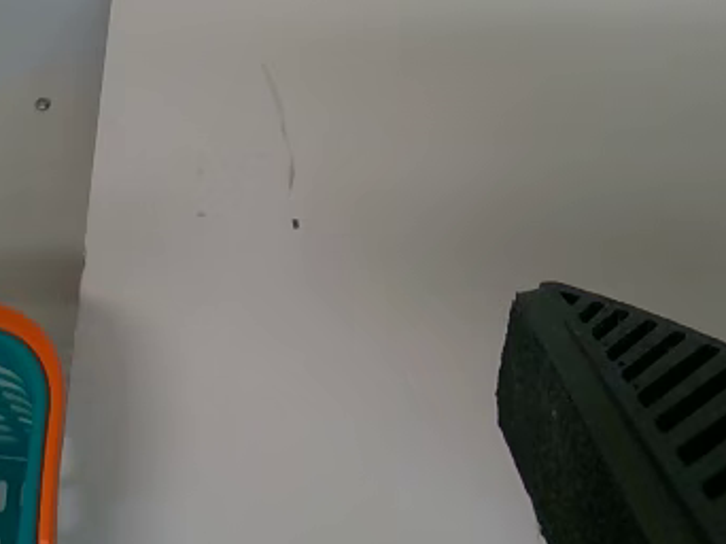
Question: Depth estimate for the basket at pixel (52, 466), please.
Answer: 34.9 centimeters

Question: quick check: pixel (417, 525) or pixel (608, 117) closer to cam?
Answer: pixel (417, 525)

Question: Please report the distance between the lens and pixel (243, 224).
Answer: 48.8 centimeters

Question: I need to know: is pixel (264, 451) nearer the camera than pixel (30, 268) is? Return a boolean.
Answer: true

Question: If you measured straight from pixel (608, 117) to the basket at pixel (52, 466) with a ruler, what would you get?
Answer: 40.3 centimeters

